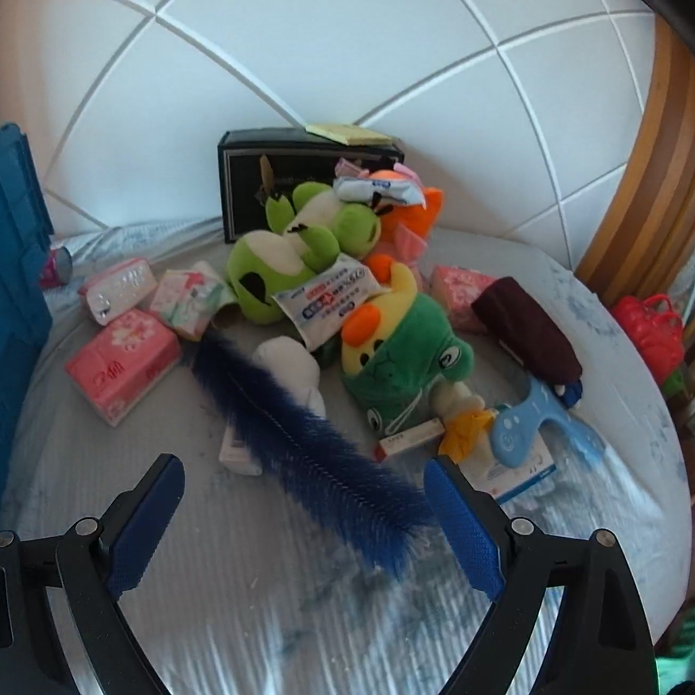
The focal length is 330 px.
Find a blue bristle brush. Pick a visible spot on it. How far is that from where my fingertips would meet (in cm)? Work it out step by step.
Where the fingertips would meet: at (304, 451), depth ≈ 13.1 cm
Blue bristle brush: at (351, 495), depth ≈ 22.3 cm
Ahead = object depth - fingertip depth = 22.3 - 13.1 = 9.2 cm
Right of the fingertips ≈ 3.3 cm
Down from the fingertips ≈ 5.9 cm
Straight-line distance = sqrt(ahead^2 + right^2 + down^2) = sqrt(9.2^2 + 3.3^2 + 5.9^2) = 11.4 cm
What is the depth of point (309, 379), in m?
0.32
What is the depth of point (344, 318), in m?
0.35
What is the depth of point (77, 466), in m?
0.28
